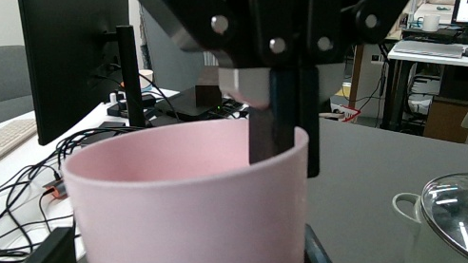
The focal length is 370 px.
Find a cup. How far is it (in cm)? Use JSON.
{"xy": [192, 231], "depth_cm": 8.9}
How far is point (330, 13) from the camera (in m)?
0.134
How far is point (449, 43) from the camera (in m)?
2.108
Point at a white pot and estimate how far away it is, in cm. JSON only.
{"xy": [457, 253], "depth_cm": 43.6}
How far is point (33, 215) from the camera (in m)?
0.741
